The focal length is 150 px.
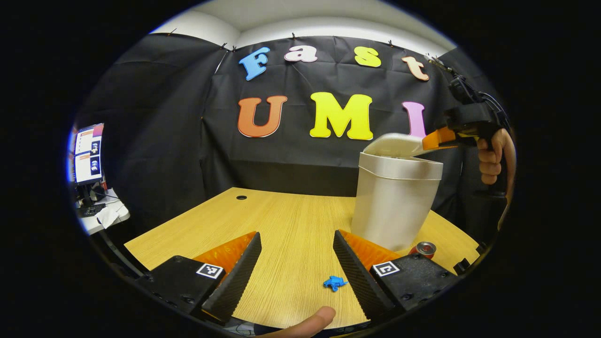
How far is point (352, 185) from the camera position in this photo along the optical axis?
0.758 metres

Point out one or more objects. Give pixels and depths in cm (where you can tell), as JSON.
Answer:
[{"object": "wooden table", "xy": [281, 221], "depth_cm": 48.9}, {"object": "cluttered side desk", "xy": [105, 216]}, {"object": "small blue crumpled paper", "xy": [335, 283], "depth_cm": 20.9}, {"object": "monitor", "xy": [86, 152]}, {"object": "red pop can", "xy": [424, 249]}, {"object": "white desktop bin", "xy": [391, 206], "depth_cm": 27.3}]

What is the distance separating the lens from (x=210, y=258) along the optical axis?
0.267ft

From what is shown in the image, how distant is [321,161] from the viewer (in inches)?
29.74

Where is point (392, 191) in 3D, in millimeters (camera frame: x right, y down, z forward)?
(194, 44, 267)

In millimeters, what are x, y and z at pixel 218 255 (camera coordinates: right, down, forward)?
(-63, 73, 88)

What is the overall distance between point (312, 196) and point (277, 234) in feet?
1.187

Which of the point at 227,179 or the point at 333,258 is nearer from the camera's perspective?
the point at 333,258

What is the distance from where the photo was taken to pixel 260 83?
2.418 ft

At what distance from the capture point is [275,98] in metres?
0.744

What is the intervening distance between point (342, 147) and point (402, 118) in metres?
0.431

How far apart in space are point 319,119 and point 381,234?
2.208ft

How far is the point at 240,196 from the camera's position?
2.206 feet

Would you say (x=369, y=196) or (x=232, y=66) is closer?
(x=369, y=196)

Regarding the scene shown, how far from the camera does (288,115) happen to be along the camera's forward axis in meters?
0.748

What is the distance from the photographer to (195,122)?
2.284 ft

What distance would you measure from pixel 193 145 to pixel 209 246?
2.285 ft

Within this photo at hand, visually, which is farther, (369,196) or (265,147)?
(265,147)
